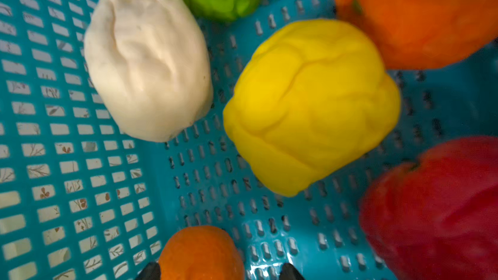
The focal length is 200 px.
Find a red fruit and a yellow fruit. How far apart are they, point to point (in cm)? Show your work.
Red fruit: at (433, 218), depth ≈ 6.5 cm
Yellow fruit: at (312, 110), depth ≈ 7.0 cm
Gap in the image plane ≈ 5.1 cm
Depth gap = 7.0 - 6.5 = 0.5 cm
Straight-line distance = √(gap in the image plane² + depth gap²) = √(5.1² + 0.5²) = 5.1 cm
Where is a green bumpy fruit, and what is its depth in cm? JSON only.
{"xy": [215, 3], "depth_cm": 10.4}
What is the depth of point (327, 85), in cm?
6.8
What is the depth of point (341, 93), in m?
0.067
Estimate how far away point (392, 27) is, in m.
0.074
